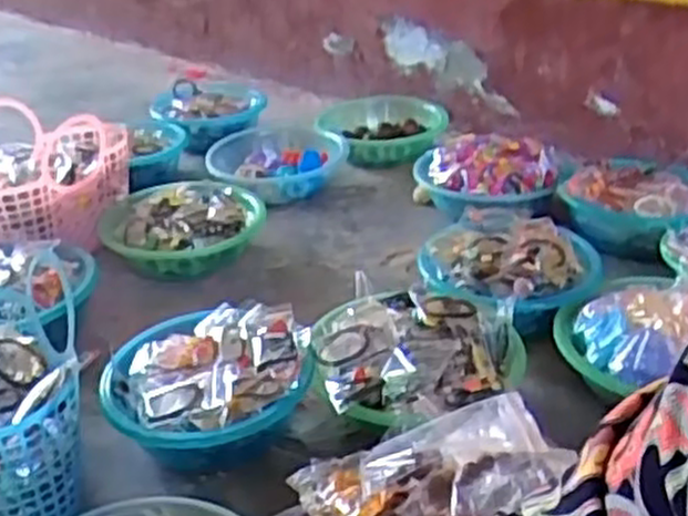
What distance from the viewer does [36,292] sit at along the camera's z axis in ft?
3.741

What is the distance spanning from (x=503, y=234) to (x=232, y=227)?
40.5 centimetres

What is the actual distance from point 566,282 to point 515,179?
300 mm

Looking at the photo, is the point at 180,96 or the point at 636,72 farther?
the point at 180,96

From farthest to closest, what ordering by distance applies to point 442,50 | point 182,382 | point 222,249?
point 442,50
point 222,249
point 182,382

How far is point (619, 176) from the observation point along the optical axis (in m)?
1.318

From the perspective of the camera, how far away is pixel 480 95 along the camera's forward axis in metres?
1.675

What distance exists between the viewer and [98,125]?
4.711 ft

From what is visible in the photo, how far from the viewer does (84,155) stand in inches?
52.77

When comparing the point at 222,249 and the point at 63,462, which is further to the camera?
the point at 222,249

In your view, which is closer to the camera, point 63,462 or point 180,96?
point 63,462

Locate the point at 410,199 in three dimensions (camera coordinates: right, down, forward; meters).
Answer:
(0.114, -0.100, 1.519)

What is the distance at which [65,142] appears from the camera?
4.683ft

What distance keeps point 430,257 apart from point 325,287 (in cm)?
20.3

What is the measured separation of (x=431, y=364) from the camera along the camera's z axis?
3.047 feet

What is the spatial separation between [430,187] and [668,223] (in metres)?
0.363

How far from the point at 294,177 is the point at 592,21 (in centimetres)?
55.7

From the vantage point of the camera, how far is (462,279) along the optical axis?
3.587 feet

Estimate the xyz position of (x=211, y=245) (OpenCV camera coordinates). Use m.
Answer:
(-0.188, -0.018, 1.252)

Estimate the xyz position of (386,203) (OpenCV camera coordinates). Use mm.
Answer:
(72, -93, 1505)

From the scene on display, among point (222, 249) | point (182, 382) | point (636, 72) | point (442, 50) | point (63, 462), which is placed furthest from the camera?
point (442, 50)

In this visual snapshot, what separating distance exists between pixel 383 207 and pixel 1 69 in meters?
1.612

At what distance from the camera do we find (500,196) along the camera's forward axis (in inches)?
52.18
